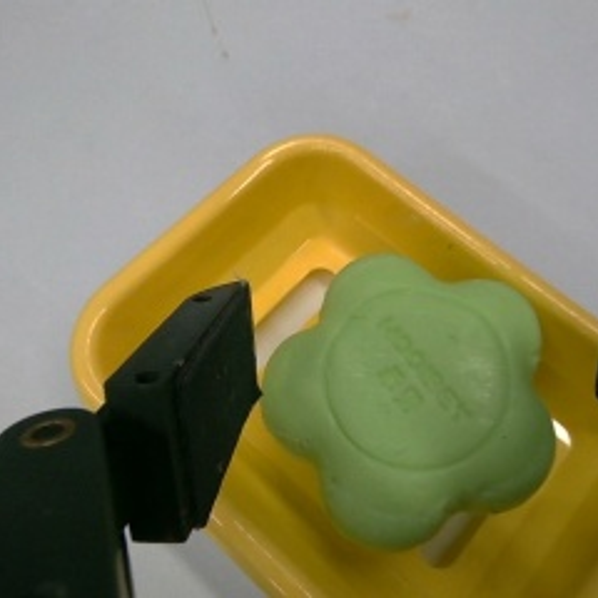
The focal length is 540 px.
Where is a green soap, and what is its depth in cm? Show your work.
Position in the image: (409, 417)
Endpoints: (337, 275), (499, 512)
Size in pixels = √((499 - 337)² + (512 - 275)²) = 287 px
True size ≈ 6.1 cm
Depth = focal length · true size / size in pixels = 540 · 6.1 / 287 = 11.5 cm
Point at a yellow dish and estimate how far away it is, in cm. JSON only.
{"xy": [158, 292], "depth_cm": 13.5}
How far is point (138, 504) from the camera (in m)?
0.07
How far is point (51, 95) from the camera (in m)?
0.20
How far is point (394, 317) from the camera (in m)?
0.12
